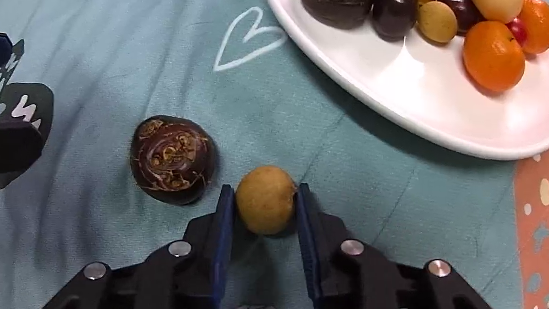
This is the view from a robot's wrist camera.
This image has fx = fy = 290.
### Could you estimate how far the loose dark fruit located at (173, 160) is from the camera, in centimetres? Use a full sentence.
In this image, the depth of the loose dark fruit located at (173, 160) is roughly 12.2 centimetres.

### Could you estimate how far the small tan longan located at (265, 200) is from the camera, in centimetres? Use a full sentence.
In this image, the depth of the small tan longan located at (265, 200) is roughly 10.9 centimetres.

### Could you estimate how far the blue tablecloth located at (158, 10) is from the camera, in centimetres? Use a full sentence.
In this image, the depth of the blue tablecloth located at (158, 10) is roughly 18.9 centimetres.

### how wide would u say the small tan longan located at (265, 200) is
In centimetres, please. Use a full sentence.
The small tan longan located at (265, 200) has a width of 2.4 centimetres.

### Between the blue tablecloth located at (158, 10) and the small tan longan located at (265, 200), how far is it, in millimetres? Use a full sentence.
A string stretched from the small tan longan located at (265, 200) to the blue tablecloth located at (158, 10) would measure 156 millimetres.

